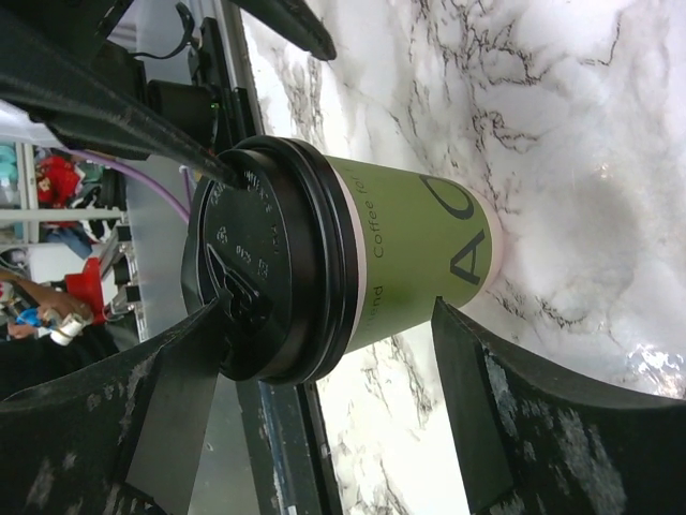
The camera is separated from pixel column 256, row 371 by 0.128 m.
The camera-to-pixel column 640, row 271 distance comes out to 0.153 m.
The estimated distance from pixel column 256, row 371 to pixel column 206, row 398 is 0.017 m.
